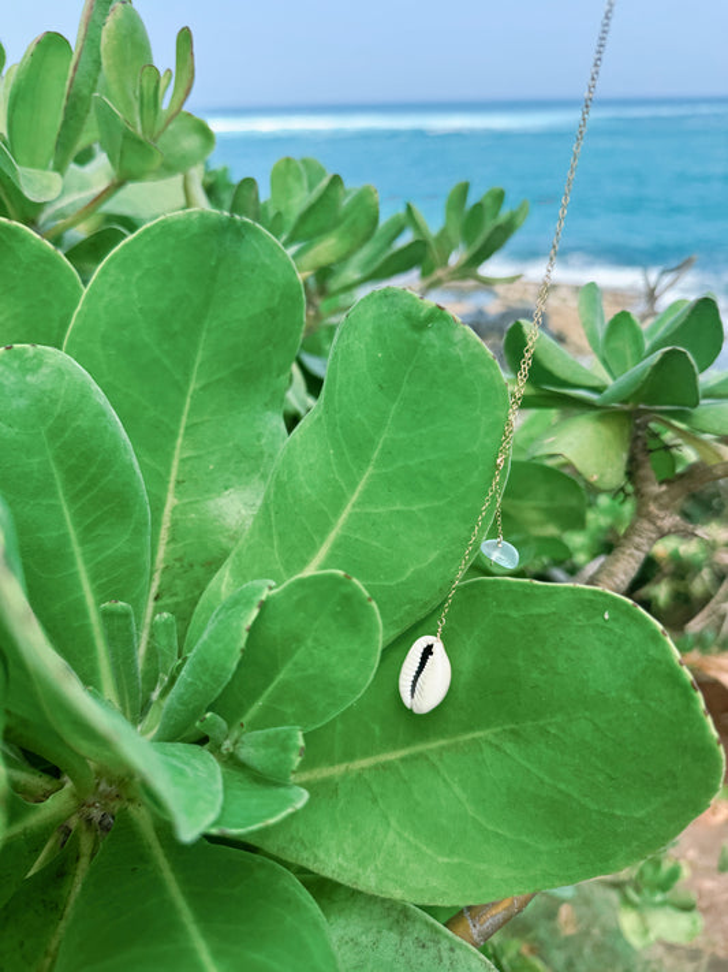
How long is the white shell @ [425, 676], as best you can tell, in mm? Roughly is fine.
19 mm
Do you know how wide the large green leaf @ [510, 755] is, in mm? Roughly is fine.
69 mm
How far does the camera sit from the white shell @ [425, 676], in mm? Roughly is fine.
312 mm
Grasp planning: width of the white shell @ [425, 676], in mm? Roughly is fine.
12 mm
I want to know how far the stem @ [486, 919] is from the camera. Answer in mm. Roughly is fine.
348 mm
